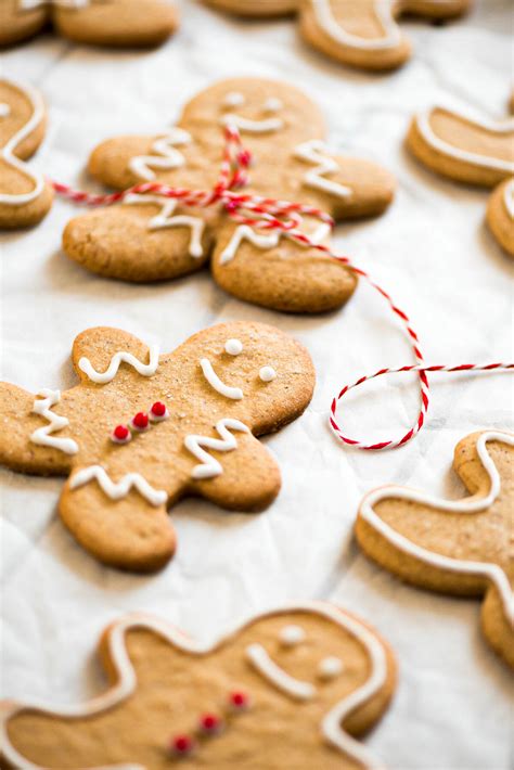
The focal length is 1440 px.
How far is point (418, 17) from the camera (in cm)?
41.8
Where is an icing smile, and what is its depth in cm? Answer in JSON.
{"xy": [279, 675], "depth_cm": 27.5}
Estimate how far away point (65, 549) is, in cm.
29.6
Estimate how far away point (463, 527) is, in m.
0.30
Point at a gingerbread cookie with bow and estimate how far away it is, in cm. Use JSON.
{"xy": [216, 234], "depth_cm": 34.9}
